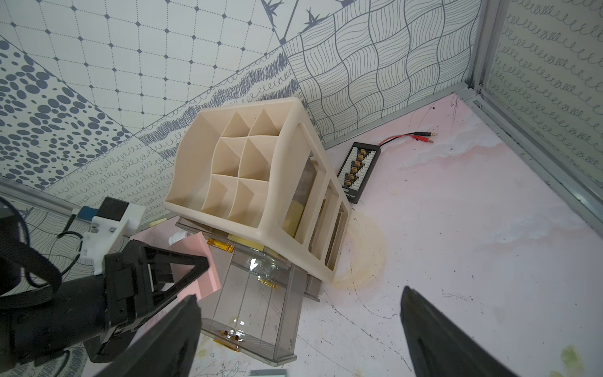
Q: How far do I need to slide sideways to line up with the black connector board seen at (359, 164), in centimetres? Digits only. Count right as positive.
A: 13.9
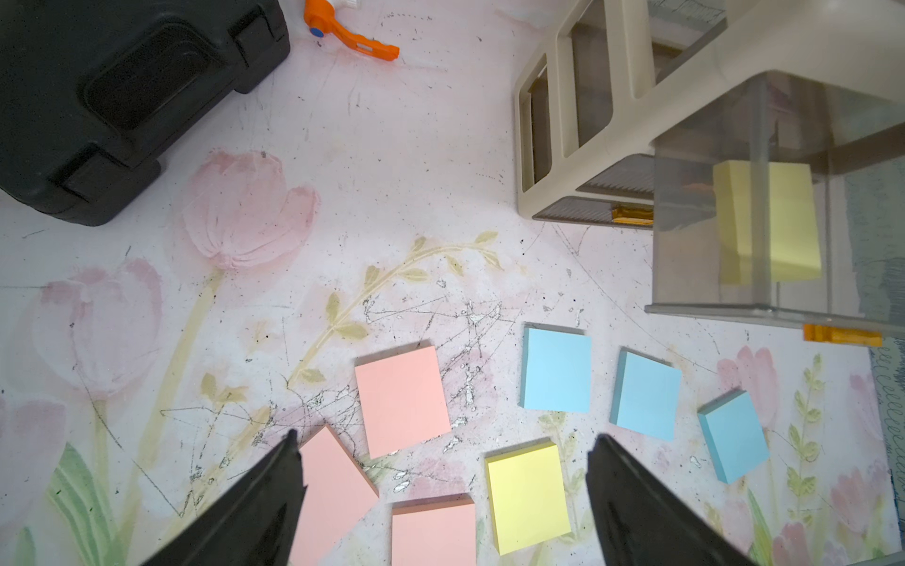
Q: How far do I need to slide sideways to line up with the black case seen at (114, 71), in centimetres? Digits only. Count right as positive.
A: -24.2
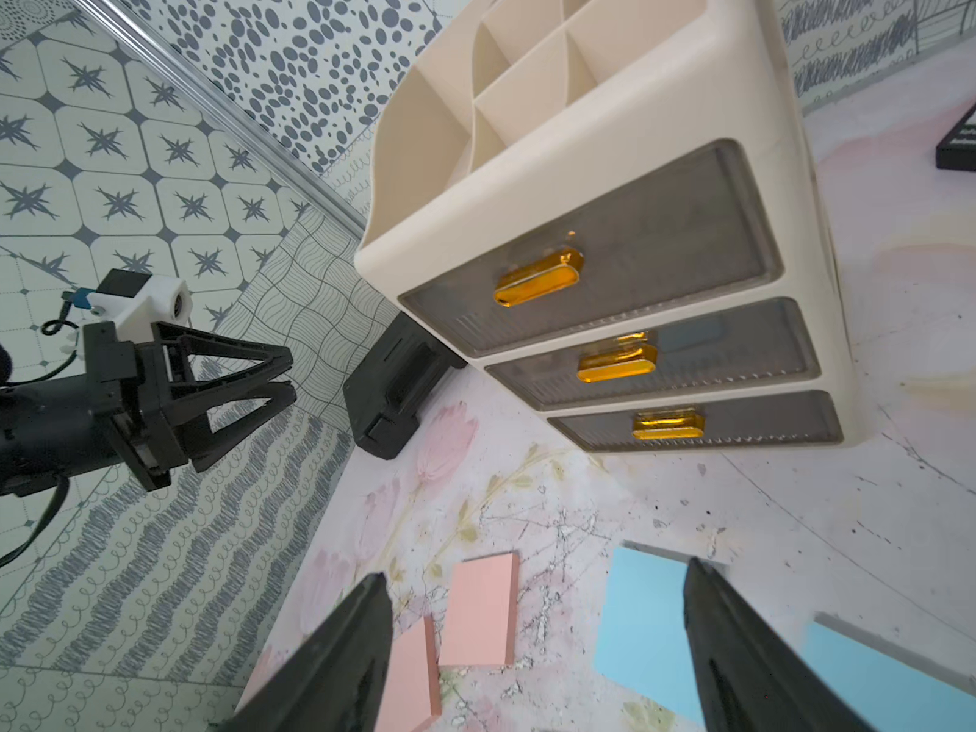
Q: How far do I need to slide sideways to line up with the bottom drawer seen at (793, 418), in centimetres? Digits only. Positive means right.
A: 15.0
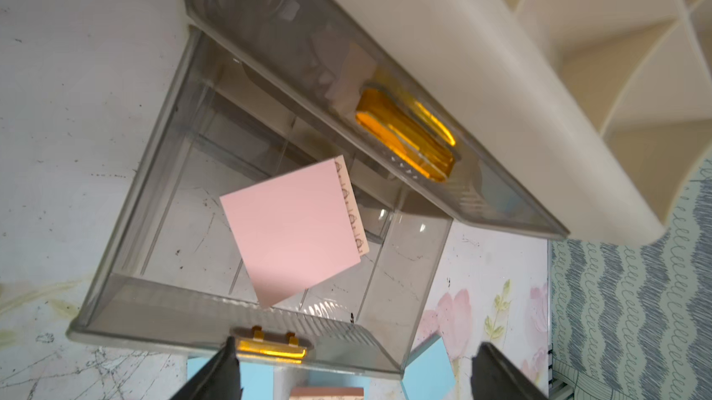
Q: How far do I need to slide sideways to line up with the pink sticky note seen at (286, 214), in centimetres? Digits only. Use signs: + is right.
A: -4.7
